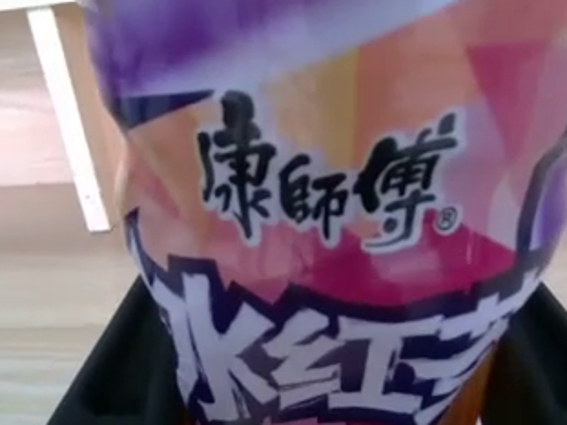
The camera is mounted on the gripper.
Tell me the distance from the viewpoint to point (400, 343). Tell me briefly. Looking through the camera, point (400, 343) is about 7.0 centimetres away.
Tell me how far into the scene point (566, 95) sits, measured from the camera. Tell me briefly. Point (566, 95) has a depth from the camera of 6.2 centimetres.
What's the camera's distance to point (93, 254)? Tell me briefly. Looking through the camera, point (93, 254) is about 40.8 centimetres away.
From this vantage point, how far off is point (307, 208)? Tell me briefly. Along the camera's viewing axis, point (307, 208) is 6.2 centimetres out.
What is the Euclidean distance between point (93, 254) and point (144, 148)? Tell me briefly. Point (93, 254) and point (144, 148) sit about 36.4 centimetres from each other.
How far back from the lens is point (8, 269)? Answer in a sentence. The distance between the camera and point (8, 269) comes out to 40.5 centimetres.
